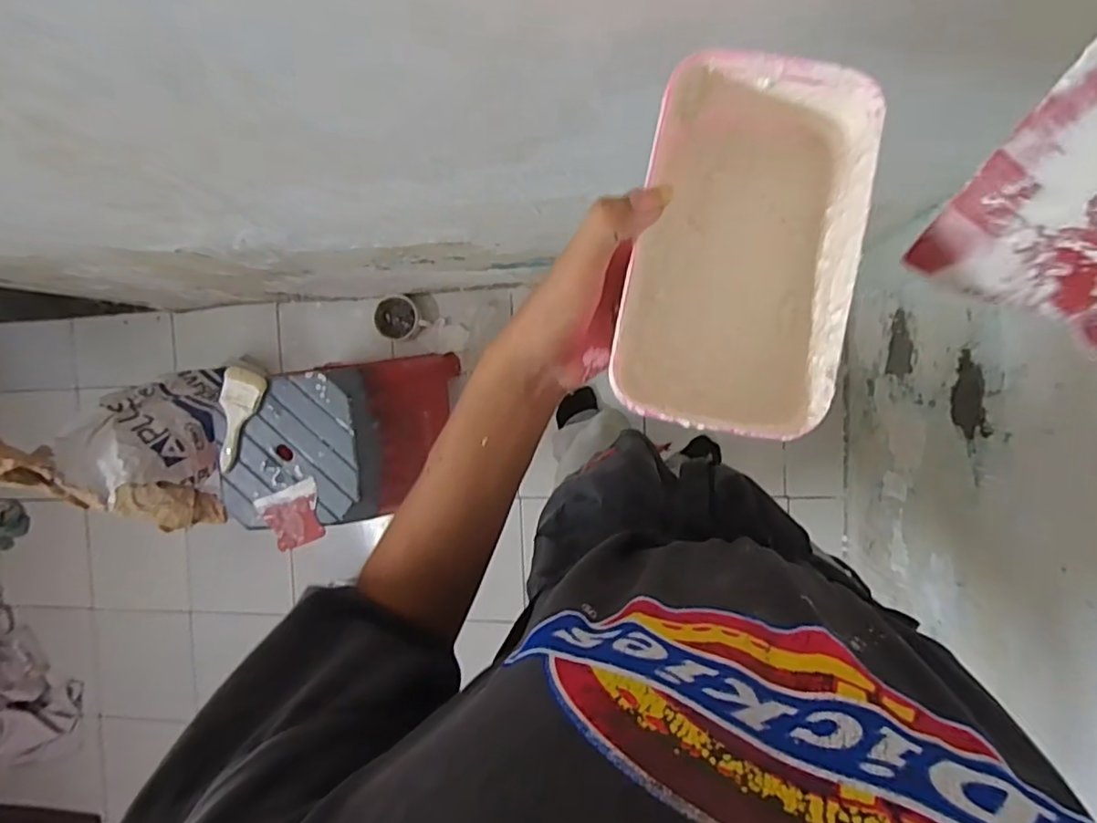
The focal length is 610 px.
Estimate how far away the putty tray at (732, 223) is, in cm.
33.6
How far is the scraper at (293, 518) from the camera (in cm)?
106.2
